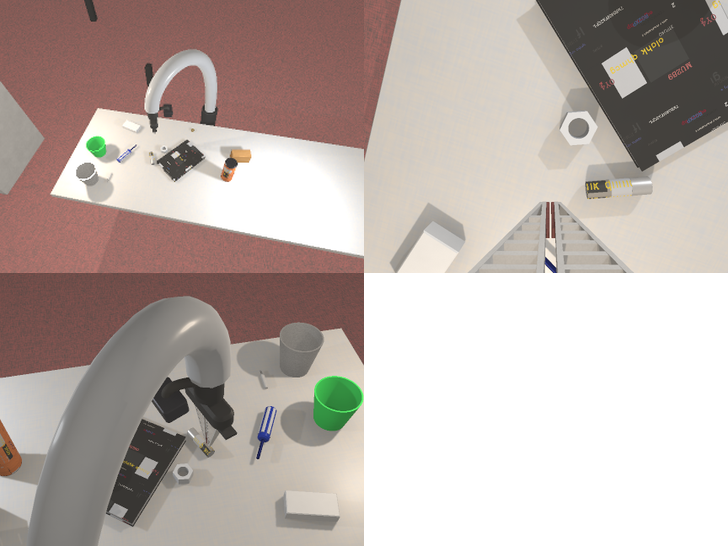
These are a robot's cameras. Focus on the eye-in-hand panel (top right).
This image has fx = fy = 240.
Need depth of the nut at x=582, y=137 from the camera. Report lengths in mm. 236 mm
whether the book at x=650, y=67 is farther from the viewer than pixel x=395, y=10 Nope
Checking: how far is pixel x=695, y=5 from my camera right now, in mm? 215 mm
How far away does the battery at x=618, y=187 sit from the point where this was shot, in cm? 24 cm
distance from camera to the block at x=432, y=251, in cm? 25 cm
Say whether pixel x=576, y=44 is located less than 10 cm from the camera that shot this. Nope
